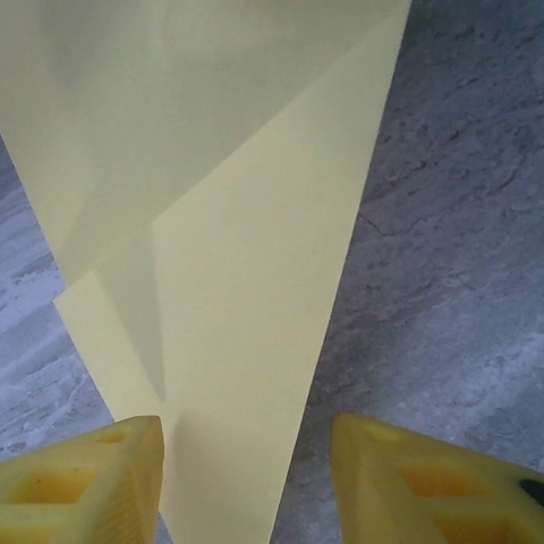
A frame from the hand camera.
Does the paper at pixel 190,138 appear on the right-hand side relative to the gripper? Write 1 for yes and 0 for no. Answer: 0
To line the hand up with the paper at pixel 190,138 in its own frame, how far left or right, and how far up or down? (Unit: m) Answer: Left by 0.014 m, up by 0.053 m
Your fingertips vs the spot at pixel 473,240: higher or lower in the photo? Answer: Lower
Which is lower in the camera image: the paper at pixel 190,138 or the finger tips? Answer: The finger tips
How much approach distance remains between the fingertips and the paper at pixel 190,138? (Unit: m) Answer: About 0.049 m
